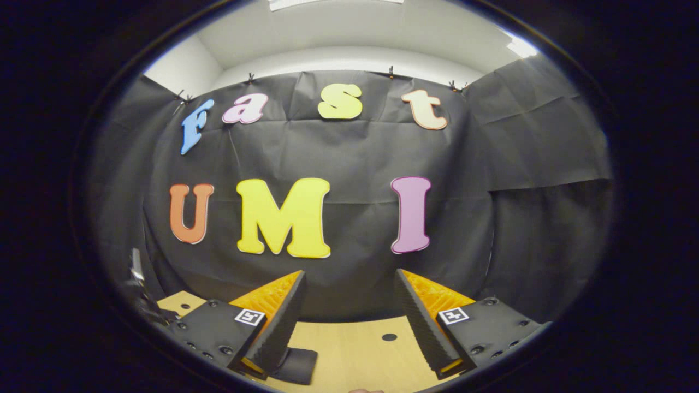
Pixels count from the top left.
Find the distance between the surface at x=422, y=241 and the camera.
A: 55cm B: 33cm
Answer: A
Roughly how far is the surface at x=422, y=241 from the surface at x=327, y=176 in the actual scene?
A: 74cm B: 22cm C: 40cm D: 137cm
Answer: C
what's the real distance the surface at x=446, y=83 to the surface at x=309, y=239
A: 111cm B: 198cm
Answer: A
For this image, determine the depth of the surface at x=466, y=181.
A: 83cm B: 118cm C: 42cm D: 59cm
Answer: D
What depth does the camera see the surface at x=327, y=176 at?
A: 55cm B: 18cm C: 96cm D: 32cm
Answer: A
